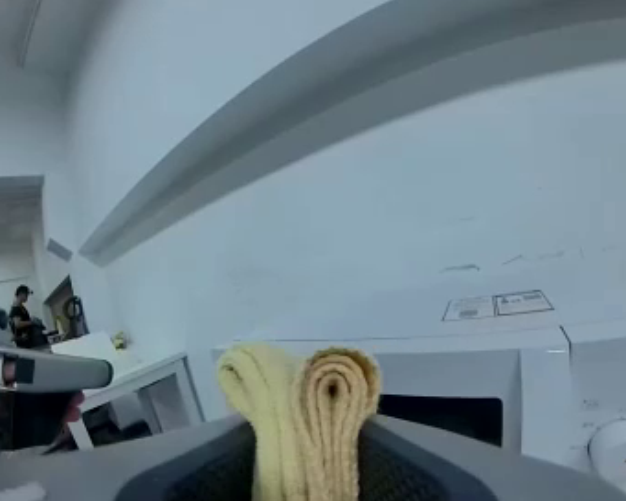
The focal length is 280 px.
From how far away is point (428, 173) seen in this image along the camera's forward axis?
0.56 meters

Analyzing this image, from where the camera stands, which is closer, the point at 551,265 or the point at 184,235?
the point at 551,265

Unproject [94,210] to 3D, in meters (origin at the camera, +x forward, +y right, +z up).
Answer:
(1.309, -1.202, 0.249)

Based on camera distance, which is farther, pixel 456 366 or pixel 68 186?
pixel 68 186

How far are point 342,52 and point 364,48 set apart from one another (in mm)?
48

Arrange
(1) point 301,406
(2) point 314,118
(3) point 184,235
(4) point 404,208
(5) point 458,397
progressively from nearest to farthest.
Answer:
(1) point 301,406 < (5) point 458,397 < (4) point 404,208 < (2) point 314,118 < (3) point 184,235

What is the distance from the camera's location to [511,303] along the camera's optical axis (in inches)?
8.58

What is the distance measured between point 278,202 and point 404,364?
66.5cm

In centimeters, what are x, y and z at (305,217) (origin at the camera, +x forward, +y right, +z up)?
(74.0, -2.0, 8.9)

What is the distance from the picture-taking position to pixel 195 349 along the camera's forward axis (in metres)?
1.14

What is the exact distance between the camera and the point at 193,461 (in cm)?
6.2

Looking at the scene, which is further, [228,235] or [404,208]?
[228,235]

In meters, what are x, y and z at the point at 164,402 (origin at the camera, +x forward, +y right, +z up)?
(1.405, -0.908, -0.904)

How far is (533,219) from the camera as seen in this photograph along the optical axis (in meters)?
0.45

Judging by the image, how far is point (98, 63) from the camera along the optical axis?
50.16 inches

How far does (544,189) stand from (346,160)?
43.2 cm

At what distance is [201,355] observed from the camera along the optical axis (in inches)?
43.92

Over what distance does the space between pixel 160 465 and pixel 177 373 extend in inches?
52.08

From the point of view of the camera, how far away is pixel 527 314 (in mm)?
177

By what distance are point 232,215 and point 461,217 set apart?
685 mm

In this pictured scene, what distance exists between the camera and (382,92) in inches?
23.35

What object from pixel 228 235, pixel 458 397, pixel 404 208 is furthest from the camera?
pixel 228 235

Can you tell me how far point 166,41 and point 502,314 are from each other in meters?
1.20
